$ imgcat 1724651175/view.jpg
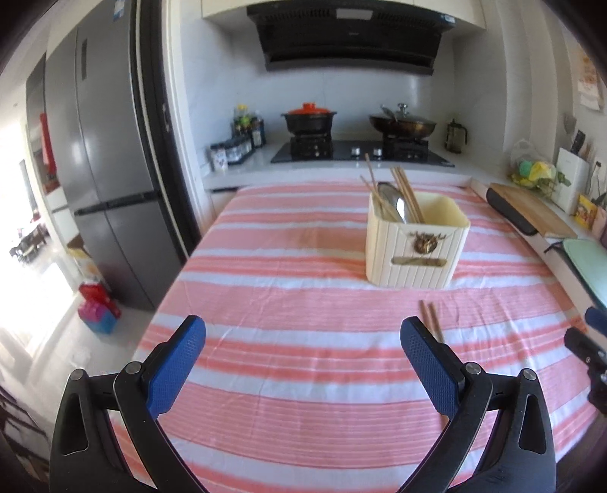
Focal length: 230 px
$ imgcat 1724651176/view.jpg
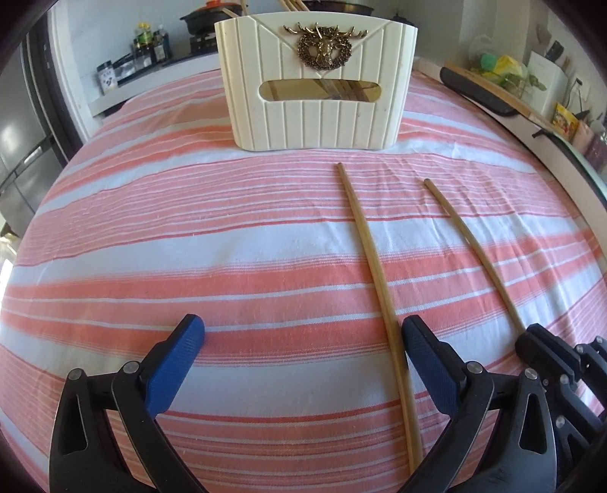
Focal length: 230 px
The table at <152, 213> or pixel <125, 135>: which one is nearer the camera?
the table at <152, 213>

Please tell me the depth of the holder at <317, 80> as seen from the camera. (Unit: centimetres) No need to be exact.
14 cm

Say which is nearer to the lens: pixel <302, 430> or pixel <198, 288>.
pixel <302, 430>

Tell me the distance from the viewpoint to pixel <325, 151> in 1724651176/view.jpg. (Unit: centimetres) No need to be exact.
19 cm

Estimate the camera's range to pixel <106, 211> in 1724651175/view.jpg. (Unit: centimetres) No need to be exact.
85 cm

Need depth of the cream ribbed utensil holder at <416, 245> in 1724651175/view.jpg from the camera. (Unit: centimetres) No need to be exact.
32 cm

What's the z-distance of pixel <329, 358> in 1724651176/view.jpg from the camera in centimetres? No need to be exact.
10 cm

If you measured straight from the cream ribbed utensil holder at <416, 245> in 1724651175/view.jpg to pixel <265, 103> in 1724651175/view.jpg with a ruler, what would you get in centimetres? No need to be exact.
119 cm

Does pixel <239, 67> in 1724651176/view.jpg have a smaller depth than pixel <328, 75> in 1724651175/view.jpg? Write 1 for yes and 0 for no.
1

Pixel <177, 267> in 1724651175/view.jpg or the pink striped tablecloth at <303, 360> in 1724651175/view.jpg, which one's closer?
the pink striped tablecloth at <303, 360> in 1724651175/view.jpg

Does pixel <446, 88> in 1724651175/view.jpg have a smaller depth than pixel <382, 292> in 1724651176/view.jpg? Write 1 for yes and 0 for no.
0

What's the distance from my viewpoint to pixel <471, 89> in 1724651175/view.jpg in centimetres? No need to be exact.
75 cm

